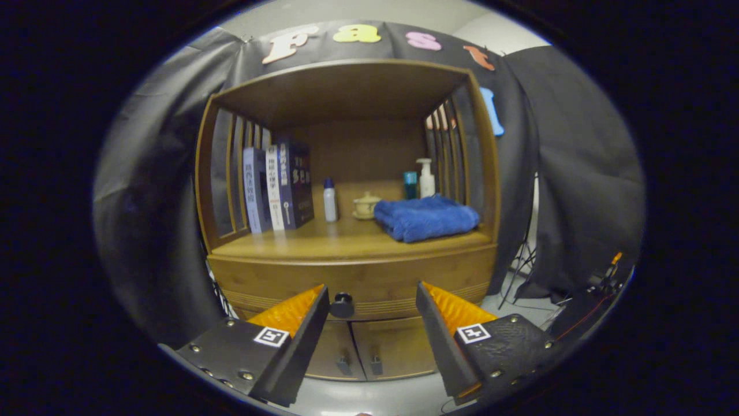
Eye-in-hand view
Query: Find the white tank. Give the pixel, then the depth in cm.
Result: I don't see any white tank in this image.
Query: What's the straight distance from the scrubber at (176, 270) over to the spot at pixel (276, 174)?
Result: There isn't a scrubber in this view.
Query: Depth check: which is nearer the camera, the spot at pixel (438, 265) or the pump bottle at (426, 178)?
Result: Weighing the spot at pixel (438, 265) against the pump bottle at (426, 178) for camera distance, the nearer is the spot at pixel (438, 265).
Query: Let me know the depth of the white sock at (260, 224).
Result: There isn't a white sock in this view.
